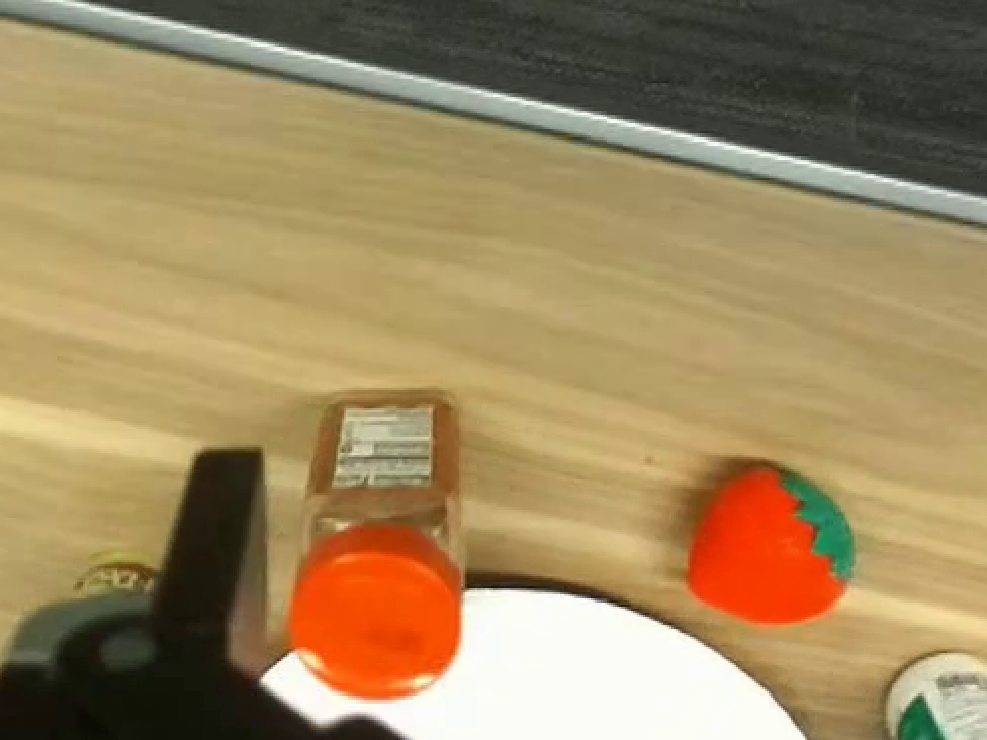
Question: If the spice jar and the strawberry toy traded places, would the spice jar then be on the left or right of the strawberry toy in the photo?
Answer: Right.

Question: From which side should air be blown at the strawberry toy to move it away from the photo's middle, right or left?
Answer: Left.

